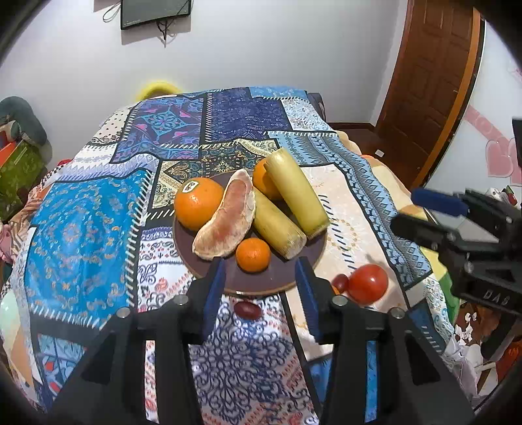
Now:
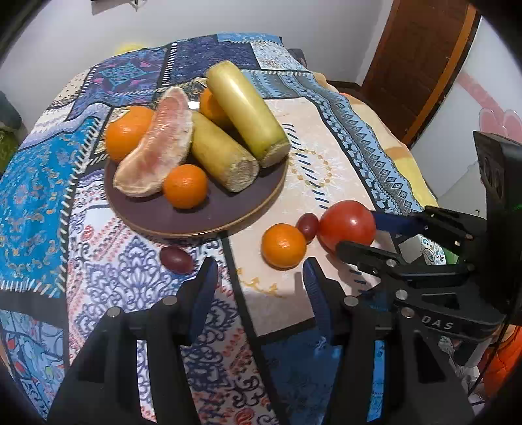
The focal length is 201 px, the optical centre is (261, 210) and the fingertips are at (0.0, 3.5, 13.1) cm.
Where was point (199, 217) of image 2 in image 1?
[264, 279]
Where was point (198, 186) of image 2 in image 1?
[264, 257]
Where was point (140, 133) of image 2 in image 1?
[211, 207]
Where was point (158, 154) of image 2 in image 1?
[229, 227]
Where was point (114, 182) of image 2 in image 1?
[193, 248]
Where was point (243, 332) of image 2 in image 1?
[297, 358]
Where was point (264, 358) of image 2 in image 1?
[311, 375]
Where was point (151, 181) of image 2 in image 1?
[223, 248]
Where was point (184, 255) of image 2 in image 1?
[254, 307]
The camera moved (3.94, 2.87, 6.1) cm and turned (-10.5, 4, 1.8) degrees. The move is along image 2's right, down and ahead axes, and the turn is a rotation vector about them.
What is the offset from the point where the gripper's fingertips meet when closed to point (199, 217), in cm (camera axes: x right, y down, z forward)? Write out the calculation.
In image 1: (264, 279)
Lens distortion: small
With the camera's turn undone = (264, 279) rotated by (10.5, -4, -1.8) degrees = (252, 240)
Parallax in x = 252 - 199 = 53 px
Pixels from centre = 252 - 261 = -9 px
Depth = (focal length * move right - pixels from centre * move ahead) / parallax = (201 * 3.94 - (-9) * 6.1) / 53 = (791.94 - (-54.9)) / 53 = 846.84 / 53 = 16.0 cm
Right of the camera: about -5.1 cm
Down from the camera: about 0.6 cm
From the fingertips = (right, down, depth) - fingertips = (-5.1, 0.6, 16.0) - (0.0, 3.5, 13.1) = (-5.1, -2.9, 2.9) cm
Between the fingers? no
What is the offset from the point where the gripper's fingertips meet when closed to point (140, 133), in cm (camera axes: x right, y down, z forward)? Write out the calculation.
In image 1: (211, 207)
Lens distortion: too large to triangulate
Estimated depth: about 14.8 cm
Right of the camera: about -11.0 cm
Down from the camera: about -7.0 cm
From the fingertips = (right, down, depth) - fingertips = (-11.0, -7.0, 14.8) - (0.0, 3.5, 13.1) = (-11.0, -10.5, 1.7) cm
Between the fingers? no
